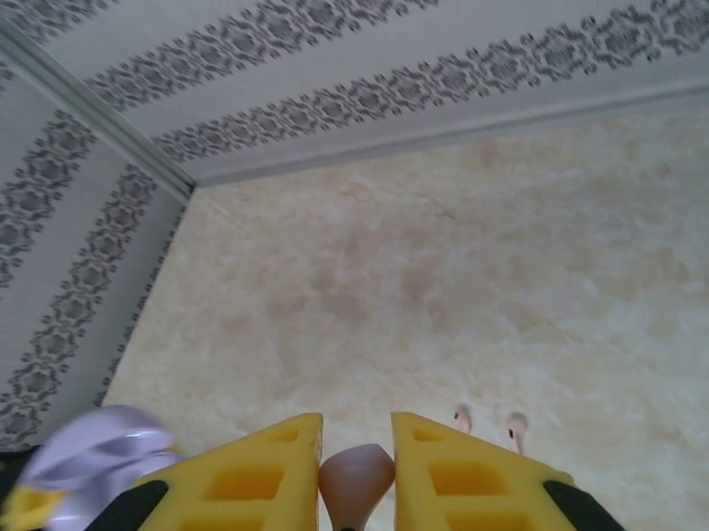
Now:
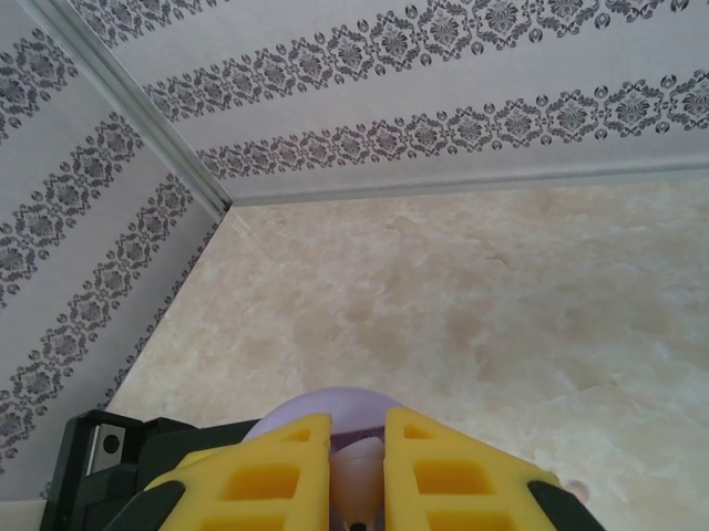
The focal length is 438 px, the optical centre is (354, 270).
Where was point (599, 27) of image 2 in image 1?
out of view
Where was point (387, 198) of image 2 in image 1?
[341, 165]
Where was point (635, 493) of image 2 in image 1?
[566, 417]
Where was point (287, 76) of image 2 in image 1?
[223, 56]
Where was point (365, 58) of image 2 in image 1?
[294, 29]
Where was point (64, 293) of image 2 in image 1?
[44, 296]
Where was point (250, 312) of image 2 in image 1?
[224, 291]
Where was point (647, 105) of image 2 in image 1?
[572, 48]
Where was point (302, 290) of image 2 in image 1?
[270, 265]
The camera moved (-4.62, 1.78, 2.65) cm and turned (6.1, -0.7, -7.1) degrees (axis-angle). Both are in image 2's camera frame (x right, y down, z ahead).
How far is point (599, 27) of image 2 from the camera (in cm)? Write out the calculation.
In image 1: out of view, so can't triangulate
Depth: about 42.0 cm
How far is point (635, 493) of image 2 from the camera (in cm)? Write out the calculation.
In image 1: (566, 417)
Lens distortion: small
With the camera's turn undone = (566, 417) rotated by (-6.1, 0.7, 7.1) degrees = (559, 499)
Disparity in x = 559 - 635 = -76 px
Pixels from centre = 559 - 354 = 205 px
Depth = (focal length * move right - pixels from centre * move ahead) / disparity = (438 * (-4.62) - 205 * 2.65) / (-76) = (-2023.56 - 543.25) / (-76) = -2566.81 / (-76) = 33.8 cm
